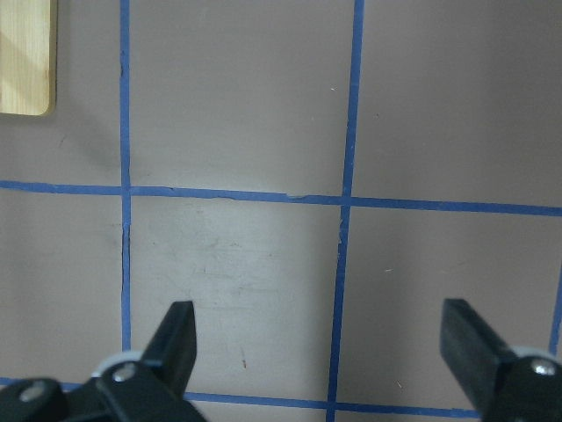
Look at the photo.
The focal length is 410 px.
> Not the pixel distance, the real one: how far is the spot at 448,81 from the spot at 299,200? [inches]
About 7.6 in
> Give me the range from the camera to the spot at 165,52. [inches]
About 16.5 in
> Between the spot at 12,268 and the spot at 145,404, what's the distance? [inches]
About 18.4 in
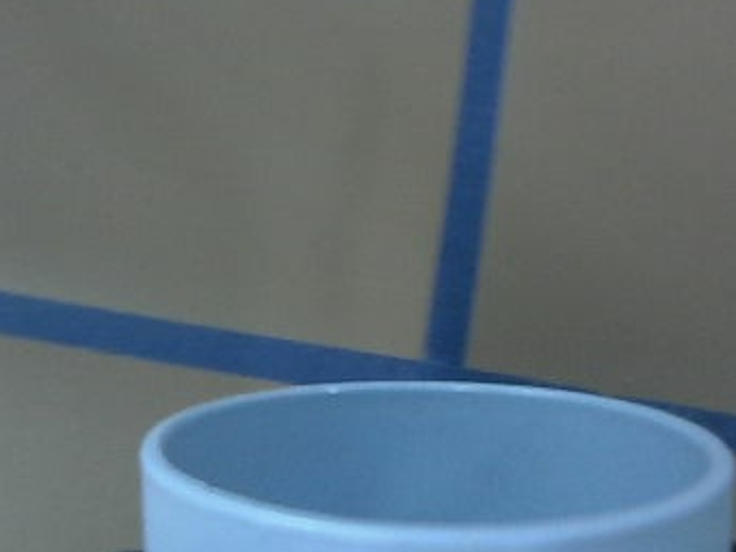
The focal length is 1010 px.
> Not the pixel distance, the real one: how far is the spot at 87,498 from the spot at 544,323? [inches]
About 4.4 in
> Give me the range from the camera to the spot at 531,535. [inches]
About 4.8 in
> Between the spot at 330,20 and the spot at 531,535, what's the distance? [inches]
About 5.8 in
